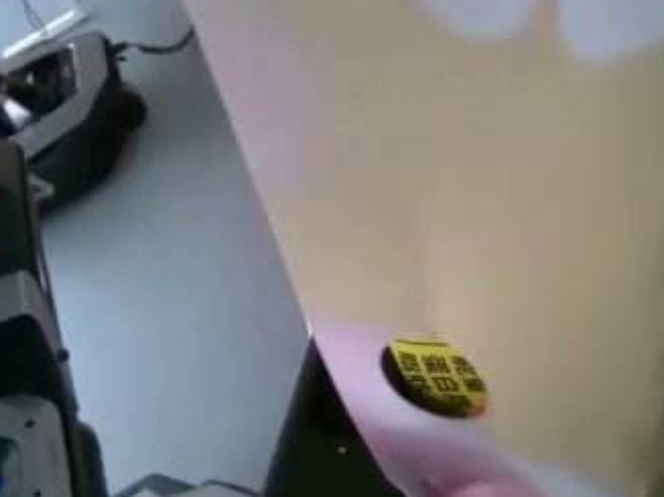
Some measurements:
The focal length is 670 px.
In camera coordinates, point (118, 384) has a depth of 1.5 m.
The image puts point (216, 386) at a depth of 1.4 m.
Measured from the camera, point (57, 445) is 0.5 m away.
Out of point (175, 179) and point (114, 390), the one further from the camera is point (175, 179).
From where the picture was taken, point (240, 370) is about 1.4 m away.
Relative to the camera, point (234, 374) sits at a depth of 1.4 m.
In the real scene, point (118, 384) and point (234, 374) are separated by 0.3 m, point to point.
